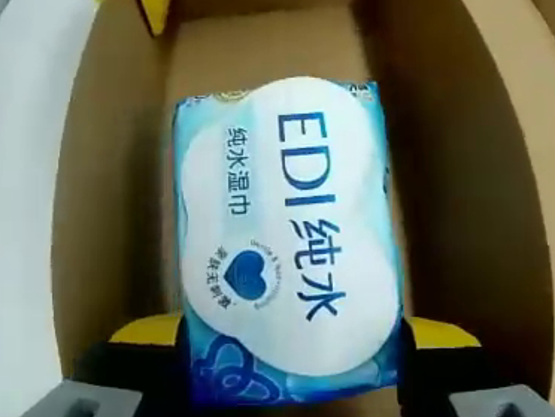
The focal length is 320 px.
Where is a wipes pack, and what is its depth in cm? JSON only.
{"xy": [288, 263], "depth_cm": 9.9}
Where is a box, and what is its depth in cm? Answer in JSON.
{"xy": [527, 209], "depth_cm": 8.3}
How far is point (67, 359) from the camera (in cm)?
6.6
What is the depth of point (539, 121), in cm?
9.3
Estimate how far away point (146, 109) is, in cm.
15.6
